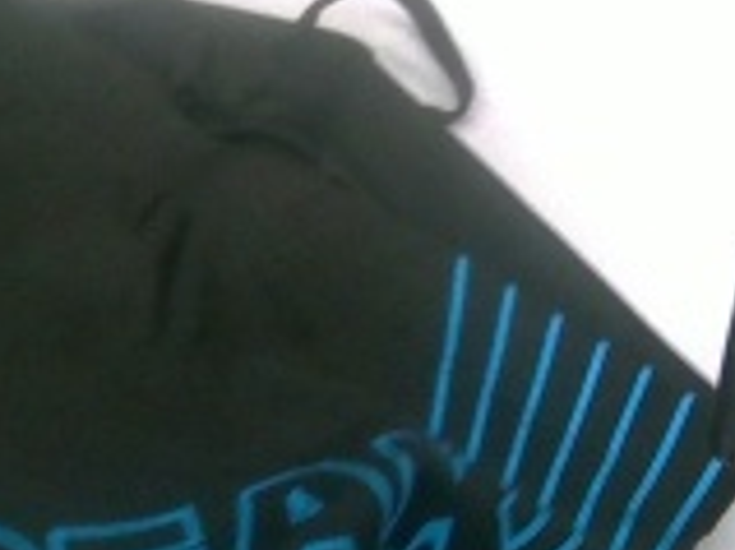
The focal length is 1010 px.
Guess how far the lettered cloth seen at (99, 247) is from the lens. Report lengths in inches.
10.5 inches
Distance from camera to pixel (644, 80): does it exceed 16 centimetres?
yes
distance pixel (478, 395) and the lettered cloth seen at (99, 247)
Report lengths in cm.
10.7 centimetres
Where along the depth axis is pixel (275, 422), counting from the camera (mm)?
234 millimetres
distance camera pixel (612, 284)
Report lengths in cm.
28.0 centimetres
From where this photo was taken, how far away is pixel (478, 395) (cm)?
24.2 centimetres
